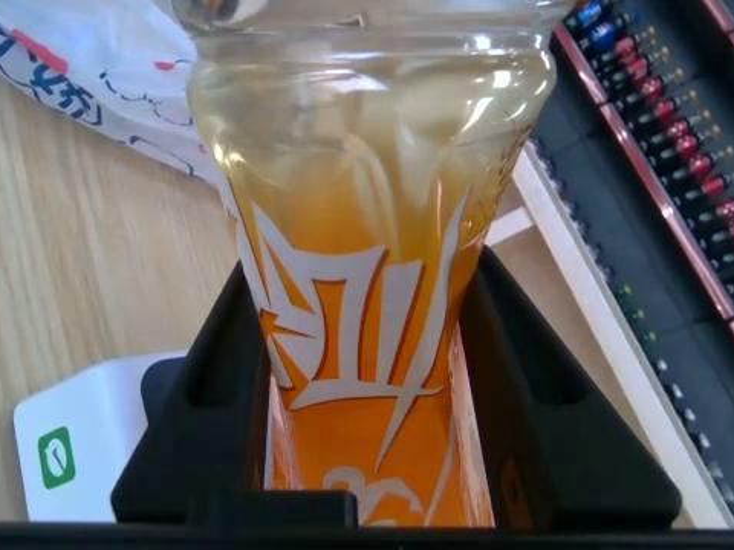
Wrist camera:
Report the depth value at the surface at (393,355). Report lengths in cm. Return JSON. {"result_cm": 9.6}
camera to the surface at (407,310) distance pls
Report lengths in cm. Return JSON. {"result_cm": 9.2}
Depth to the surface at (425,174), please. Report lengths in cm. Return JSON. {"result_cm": 8.0}
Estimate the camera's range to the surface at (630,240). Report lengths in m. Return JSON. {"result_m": 1.872}
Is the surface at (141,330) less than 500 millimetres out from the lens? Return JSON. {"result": true}
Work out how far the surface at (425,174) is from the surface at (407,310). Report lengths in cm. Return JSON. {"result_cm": 2.6}
